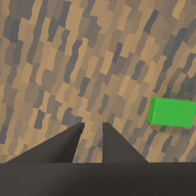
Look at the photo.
* **hand lateral shift for the block seen at <171, 112>:** right 9 cm
* **the block seen at <171, 112> camera distance:** 15 cm
